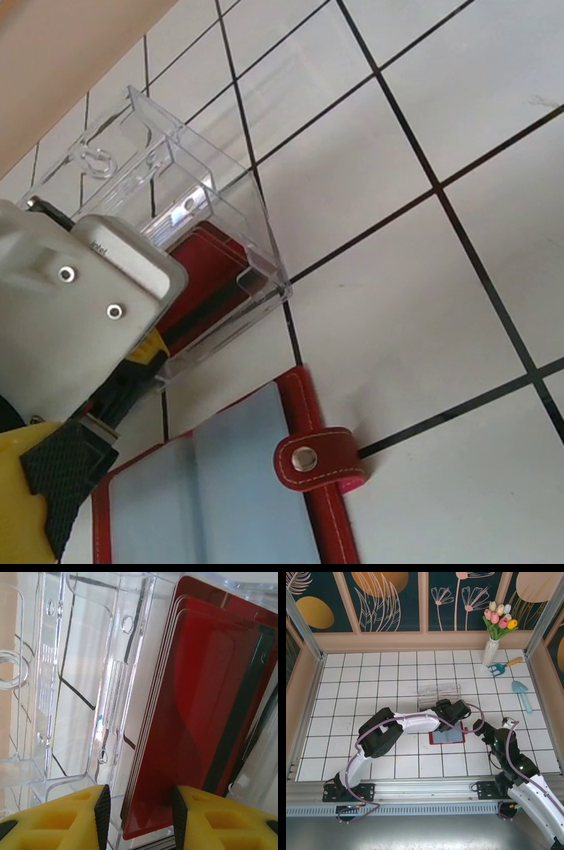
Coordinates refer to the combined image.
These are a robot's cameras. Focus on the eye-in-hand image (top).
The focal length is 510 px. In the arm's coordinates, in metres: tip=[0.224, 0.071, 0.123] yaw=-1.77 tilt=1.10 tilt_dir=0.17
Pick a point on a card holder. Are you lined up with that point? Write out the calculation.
Card holder: pixel (229, 495)
Going straight down, the gripper lands at: (527, 492)
Offset right in the image ≈ -0.133 m
Offset up in the image ≈ 0.007 m
Image right, in the arm's axes = (cos(yaw), sin(yaw)) = (cos(-1.77), sin(-1.77)) = (-0.198, -0.980)
Image up, in the arm's axes = (-sin(yaw), cos(yaw)) = (0.980, -0.198)
Move = offset right × image right + offset up × image up = -0.133 × (-0.198, -0.980) + 0.007 × (0.980, -0.198) = (0.033, 0.129) m
Target = tip + move = (0.224, 0.071) + (0.033, 0.129) = (0.257, 0.200) m
Distance to move = √(0.033² + 0.129²) = 0.133 m
Lined up (within 0.02 m)? 0.133 ≥ 0.02, so no
